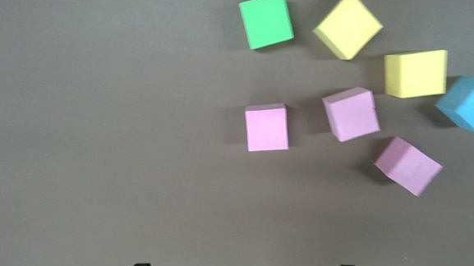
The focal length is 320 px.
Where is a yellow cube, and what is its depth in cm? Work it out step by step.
Location: (349, 25)
Opposite edges: (331, 11), (365, 44)
Span in the image = √((365 - 331)² + (44 - 11)²) = 47 px
Real span ≈ 6.5 cm
Depth = focal length · real span / span in the image = 320 · 6.5 / 47 = 44.3 cm
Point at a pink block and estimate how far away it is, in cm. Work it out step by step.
Location: (404, 163)
Opposite edges: (384, 150), (430, 181)
Span in the image = √((430 - 384)² + (181 - 150)²) = 55 px
Real span ≈ 8.6 cm
Depth = focal length · real span / span in the image = 320 · 8.6 / 55 = 50.0 cm
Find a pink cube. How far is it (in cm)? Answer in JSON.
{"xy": [351, 112], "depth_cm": 46.6}
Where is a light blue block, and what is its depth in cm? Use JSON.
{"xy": [473, 102], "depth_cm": 46.2}
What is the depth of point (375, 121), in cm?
47.1
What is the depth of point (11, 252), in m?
0.606
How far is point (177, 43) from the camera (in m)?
0.492
